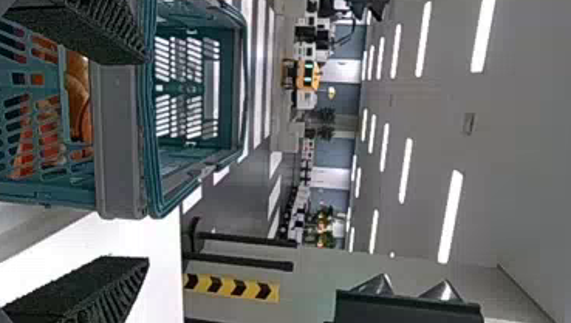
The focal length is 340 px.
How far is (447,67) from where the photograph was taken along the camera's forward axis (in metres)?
4.760

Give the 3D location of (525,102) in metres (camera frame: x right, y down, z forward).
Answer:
(2.025, -0.498, 2.888)

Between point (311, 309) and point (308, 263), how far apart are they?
1.642 feet

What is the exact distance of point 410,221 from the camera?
5.855 m

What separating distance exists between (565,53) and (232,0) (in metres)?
2.814

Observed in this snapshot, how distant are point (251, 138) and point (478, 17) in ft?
10.377

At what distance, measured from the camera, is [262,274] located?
8.932 feet

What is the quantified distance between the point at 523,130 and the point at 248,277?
8.562 feet

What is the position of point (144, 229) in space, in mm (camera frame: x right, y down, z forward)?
(-235, 114, 549)

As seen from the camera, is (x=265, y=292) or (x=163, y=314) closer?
(x=163, y=314)

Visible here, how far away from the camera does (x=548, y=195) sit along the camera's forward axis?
8.238 feet

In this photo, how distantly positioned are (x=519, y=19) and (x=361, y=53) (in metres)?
8.244

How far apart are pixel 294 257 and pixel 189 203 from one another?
107.7 centimetres

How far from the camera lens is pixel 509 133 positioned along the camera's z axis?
3090 mm

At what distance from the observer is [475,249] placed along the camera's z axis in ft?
11.472

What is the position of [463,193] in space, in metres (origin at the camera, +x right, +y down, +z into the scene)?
(2.038, 0.375, 3.913)

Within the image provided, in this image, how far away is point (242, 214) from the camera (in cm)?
472.6

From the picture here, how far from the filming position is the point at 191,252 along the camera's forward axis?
8.301 ft

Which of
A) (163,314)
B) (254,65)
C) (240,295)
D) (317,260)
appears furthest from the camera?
(254,65)

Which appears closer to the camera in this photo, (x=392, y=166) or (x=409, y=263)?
(x=409, y=263)

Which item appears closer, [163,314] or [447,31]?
[163,314]

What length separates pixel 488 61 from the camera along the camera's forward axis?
3592mm

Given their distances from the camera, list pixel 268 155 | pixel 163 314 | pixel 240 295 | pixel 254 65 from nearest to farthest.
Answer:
pixel 163 314 → pixel 240 295 → pixel 254 65 → pixel 268 155
